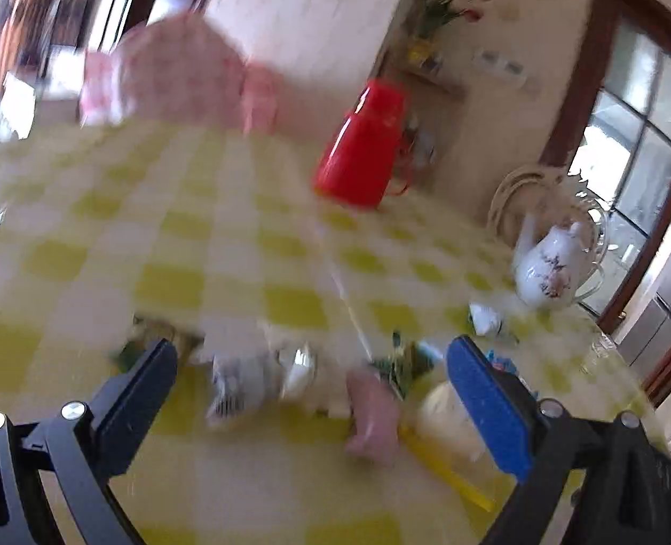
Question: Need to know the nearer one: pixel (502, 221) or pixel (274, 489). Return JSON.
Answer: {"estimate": "pixel (274, 489)"}

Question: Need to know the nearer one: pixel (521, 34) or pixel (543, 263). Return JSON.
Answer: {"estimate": "pixel (543, 263)"}

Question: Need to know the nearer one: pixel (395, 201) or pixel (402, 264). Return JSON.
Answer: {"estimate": "pixel (402, 264)"}

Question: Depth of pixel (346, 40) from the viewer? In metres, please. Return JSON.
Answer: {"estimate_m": 1.021}

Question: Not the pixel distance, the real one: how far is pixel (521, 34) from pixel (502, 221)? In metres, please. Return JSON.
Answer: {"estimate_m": 0.871}

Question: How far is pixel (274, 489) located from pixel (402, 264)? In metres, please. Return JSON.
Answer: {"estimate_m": 0.372}

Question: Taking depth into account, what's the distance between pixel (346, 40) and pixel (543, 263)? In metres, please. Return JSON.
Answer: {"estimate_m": 1.057}

